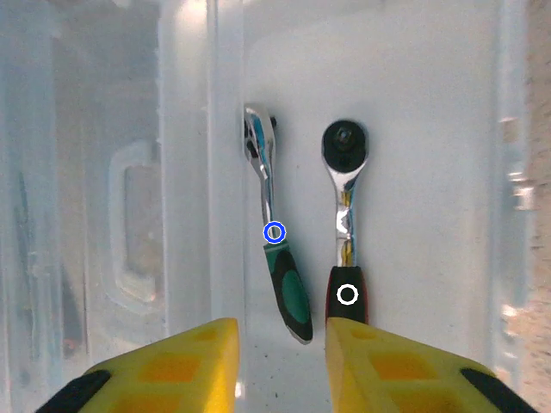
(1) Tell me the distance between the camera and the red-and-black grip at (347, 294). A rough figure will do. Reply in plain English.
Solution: About 19 centimeters.
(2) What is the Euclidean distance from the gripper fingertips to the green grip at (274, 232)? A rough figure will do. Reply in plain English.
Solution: 13 centimeters away.
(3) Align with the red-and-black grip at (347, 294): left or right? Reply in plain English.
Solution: It's right for the red-and-black grip at (347, 294).
